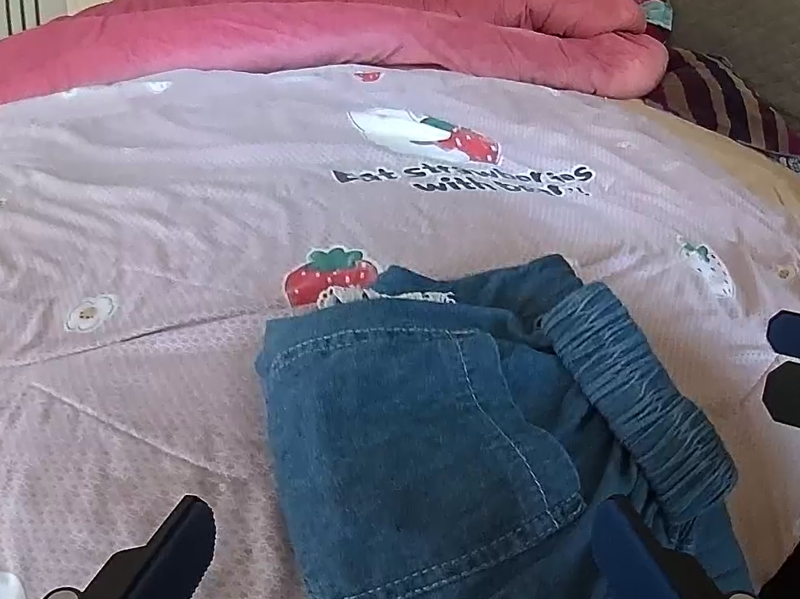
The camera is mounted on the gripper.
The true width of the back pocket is 3.5 inches.
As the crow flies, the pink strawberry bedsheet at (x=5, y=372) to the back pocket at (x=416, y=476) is 9.4 inches.
